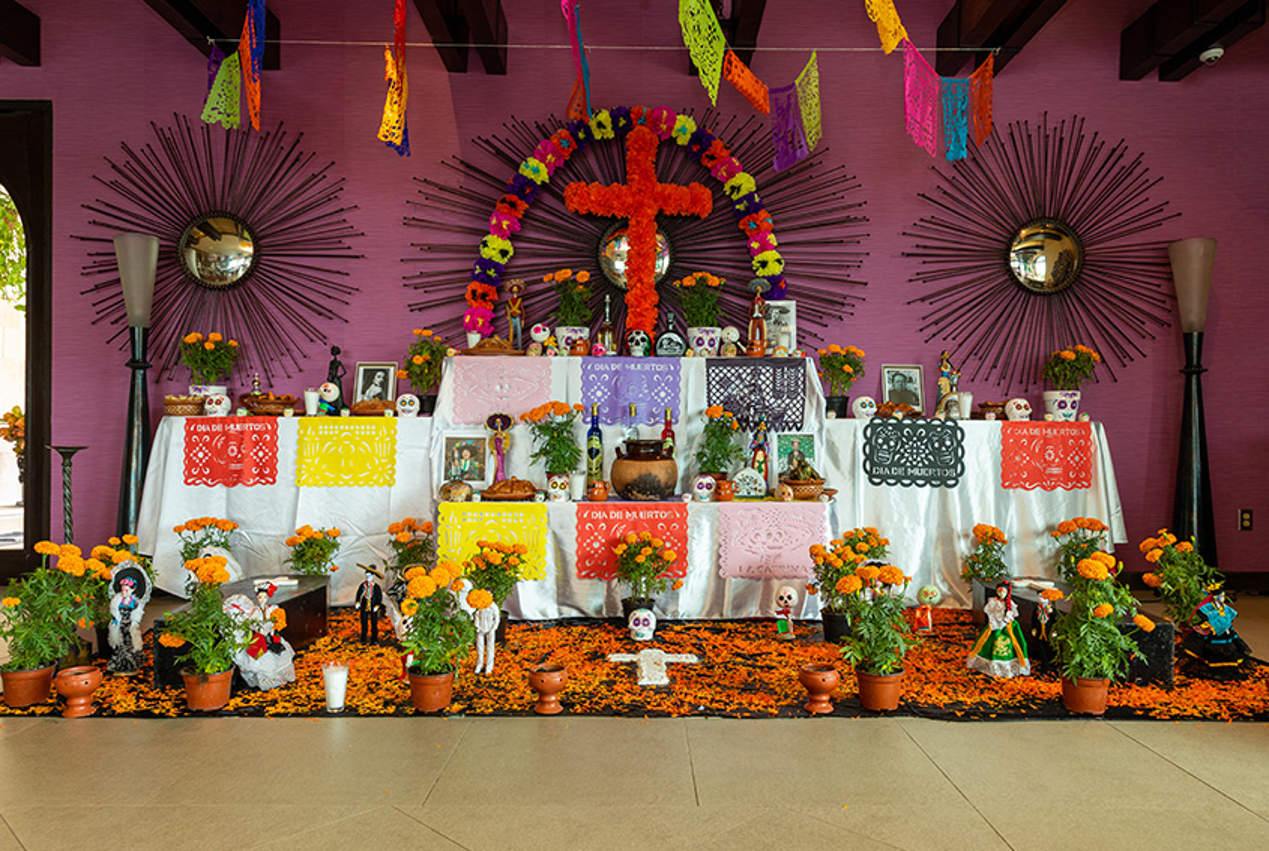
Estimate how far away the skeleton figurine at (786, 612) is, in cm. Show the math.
Opposite edges: (787, 585), (782, 638)
True size ≈ 25.9 cm
Apparent size = √((787 − 782)² + (638 − 585)²) = 53 px
Focal length ≈ 810 px
Distance from the camera = focal length × true size ÷ apparent size = 810 × 25.9 ÷ 53 = 395.8 cm
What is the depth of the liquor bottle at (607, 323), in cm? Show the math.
Opposite edges: (607, 293), (607, 355)
True size ≈ 37.7 cm
Apparent size = 355 − 293 = 62 px
Distance from the camera = focal length × true size ÷ apparent size = 810 × 37.7 ÷ 62 = 492.5 cm
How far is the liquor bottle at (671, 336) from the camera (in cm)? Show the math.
Opposite edges: (670, 311), (670, 356)
True size ≈ 27.3 cm
Apparent size = 356 − 311 = 45 px
Distance from the camera = focal length × true size ÷ apparent size = 810 × 27.3 ÷ 45 = 491.4 cm
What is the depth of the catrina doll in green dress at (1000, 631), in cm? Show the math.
Opposite edges: (1003, 580), (1021, 676)
True size ≈ 39.1 cm
Apparent size = √((1021 − 1003)² + (676 − 580)²) = 98 px
Distance from the camera = focal length × true size ÷ apparent size = 810 × 39.1 ÷ 98 = 323.2 cm
